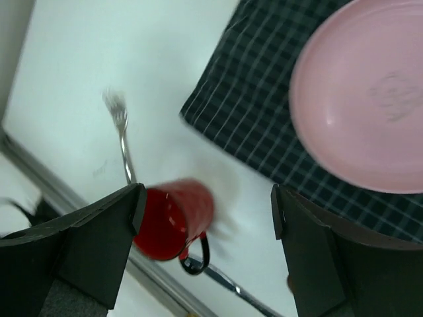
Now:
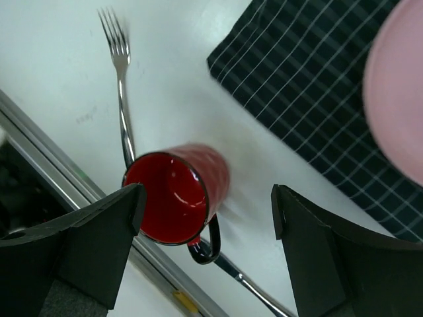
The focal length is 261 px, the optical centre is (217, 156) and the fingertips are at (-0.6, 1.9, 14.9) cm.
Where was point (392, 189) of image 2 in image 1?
[338, 191]
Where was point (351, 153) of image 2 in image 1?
[299, 167]
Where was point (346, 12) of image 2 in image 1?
[271, 64]
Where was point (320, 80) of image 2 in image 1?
[267, 113]
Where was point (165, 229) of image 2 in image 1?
[160, 248]
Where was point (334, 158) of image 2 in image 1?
[287, 172]
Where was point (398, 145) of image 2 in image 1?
[332, 155]
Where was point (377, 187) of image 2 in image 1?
[325, 192]
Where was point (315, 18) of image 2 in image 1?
[249, 72]
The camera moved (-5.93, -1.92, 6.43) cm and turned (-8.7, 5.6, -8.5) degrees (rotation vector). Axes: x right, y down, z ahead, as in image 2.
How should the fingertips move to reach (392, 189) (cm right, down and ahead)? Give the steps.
In image 1: (338, 191)
Lens distortion: small
With the camera's turn undone = (338, 191) rotated by (8.7, -5.6, 8.5) degrees = (304, 165)
Parallax in x = 304 - 392 = -88 px
Pixels from centre = 304 - 217 = 87 px
Depth = (focal length * move right - pixels from centre * move ahead) / parallax = (261 * (-5.93) - 87 * 6.43) / (-88) = (-1547.73 - 559.41) / (-88) = -2107.14 / (-88) = 23.9 cm
Right of the camera ~ 16.3 cm
Down from the camera ~ 3.1 cm
From the fingertips = (right, down, depth) - fingertips = (16.3, 3.1, 23.9) - (-0.6, 1.9, 14.9) = (16.9, 1.2, 9.0) cm
Between the fingers? no
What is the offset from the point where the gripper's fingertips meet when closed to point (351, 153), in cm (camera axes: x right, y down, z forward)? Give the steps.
In image 1: (299, 167)
Lens distortion: small
With the camera's turn undone = (299, 167) rotated by (8.7, -5.6, 8.5) degrees = (272, 137)
Parallax in x = 272 - 351 = -79 px
Pixels from centre = 272 - 217 = 55 px
Depth = (focal length * move right - pixels from centre * move ahead) / parallax = (261 * (-5.93) - 55 * 6.43) / (-79) = (-1547.73 - 353.65) / (-79) = -1901.38 / (-79) = 24.1 cm
Right of the camera = (x - centre x) * depth / focal length = (351 - 217) * 24.1 / 261 = 12.4 cm
Down from the camera = (y - centre y) * depth / focal length = (153 - 156) * 24.1 / 261 = -0.3 cm
From the fingertips = (right, down, depth) - fingertips = (12.4, -0.3, 24.1) - (-0.6, 1.9, 14.9) = (13.0, -2.2, 9.2) cm
Between the fingers? no
